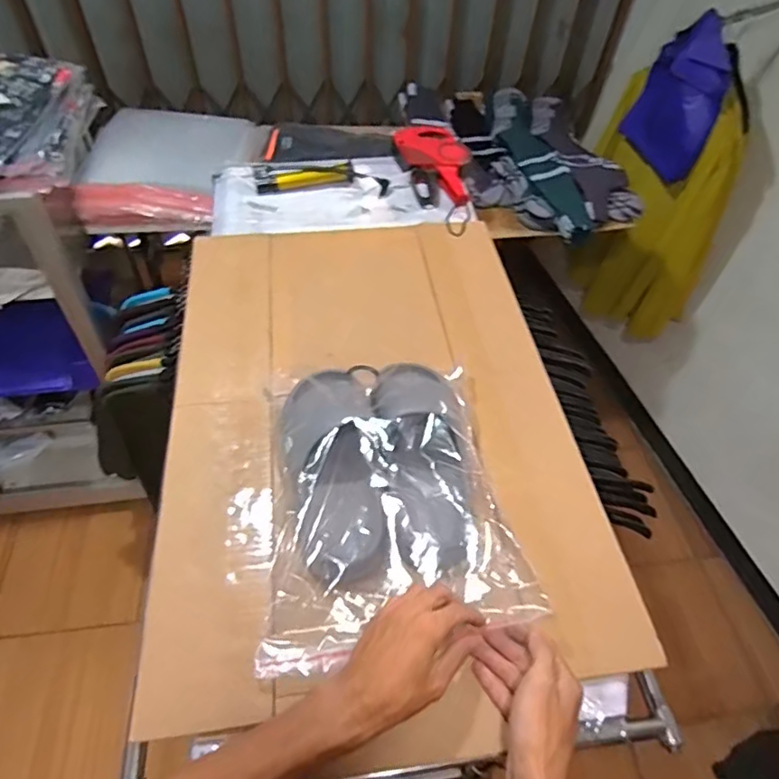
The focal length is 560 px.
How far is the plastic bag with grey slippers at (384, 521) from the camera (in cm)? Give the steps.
Opposite edges: (327, 370), (327, 673)
Physical size across the line of sight ≈ 33.3 cm
Apparent size = 673 - 370 = 303 px
Distance from the camera = focal length · physical size / apparent size = 560 · 33.3 / 303 = 61.5 cm
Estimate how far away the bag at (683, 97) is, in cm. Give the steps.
Opposite edges: (722, 20), (644, 161)
Physical size across the line of sight ≈ 40.0 cm
Apparent size = √((722 - 644)² + (161 - 20)²) = 161 px
Distance from the camera = focal length · physical size / apparent size = 560 · 40.0 / 161 = 139.1 cm
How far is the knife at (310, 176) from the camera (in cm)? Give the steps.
Opposite edges: (255, 181), (354, 172)
Physical size across the line of sight ≈ 18.9 cm
Apparent size = √((354 - 255)² + (181 - 172)²) = 99 px
Distance from the camera = focal length · physical size / apparent size = 560 · 18.9 / 99 = 106.9 cm
